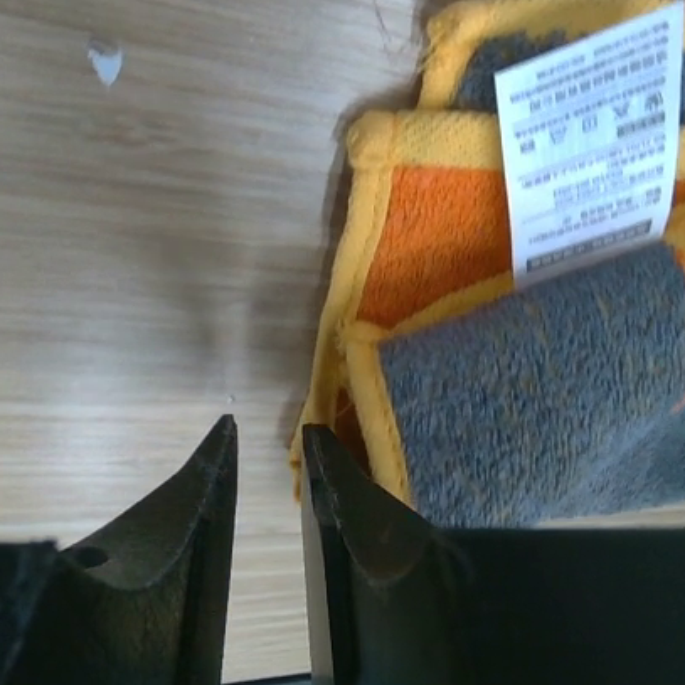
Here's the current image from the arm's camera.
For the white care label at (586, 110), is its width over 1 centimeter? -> Yes.
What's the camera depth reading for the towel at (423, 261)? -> 13.4 centimeters.
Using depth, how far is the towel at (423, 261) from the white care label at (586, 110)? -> 4.0 centimeters.
